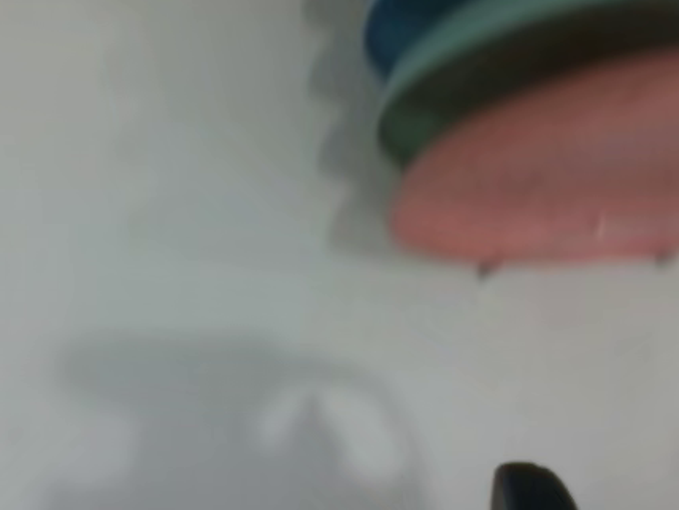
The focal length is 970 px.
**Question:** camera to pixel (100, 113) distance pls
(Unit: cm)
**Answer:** 44.7

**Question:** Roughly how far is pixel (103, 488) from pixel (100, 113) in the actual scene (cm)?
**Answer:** 16.9

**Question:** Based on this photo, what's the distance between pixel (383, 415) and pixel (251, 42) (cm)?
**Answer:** 18.3

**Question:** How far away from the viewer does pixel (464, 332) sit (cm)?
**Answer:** 44.4

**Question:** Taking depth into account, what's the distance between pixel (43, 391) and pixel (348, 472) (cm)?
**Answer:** 13.9

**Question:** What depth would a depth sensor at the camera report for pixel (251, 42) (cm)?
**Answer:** 46.0

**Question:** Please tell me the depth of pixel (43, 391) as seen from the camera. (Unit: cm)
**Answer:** 42.3

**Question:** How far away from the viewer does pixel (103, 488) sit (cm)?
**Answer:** 41.8

